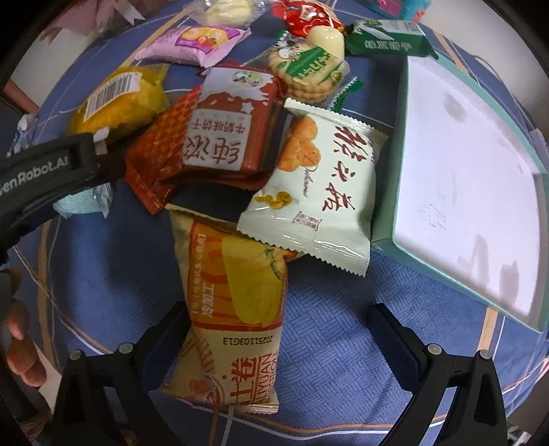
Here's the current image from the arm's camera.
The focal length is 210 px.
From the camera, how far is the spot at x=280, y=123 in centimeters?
9.7
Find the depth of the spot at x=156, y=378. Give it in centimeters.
6.0
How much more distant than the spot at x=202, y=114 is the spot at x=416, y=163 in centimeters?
2.6
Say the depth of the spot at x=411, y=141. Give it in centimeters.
11.4
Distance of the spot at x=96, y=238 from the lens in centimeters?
11.1
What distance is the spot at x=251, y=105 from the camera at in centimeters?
8.8
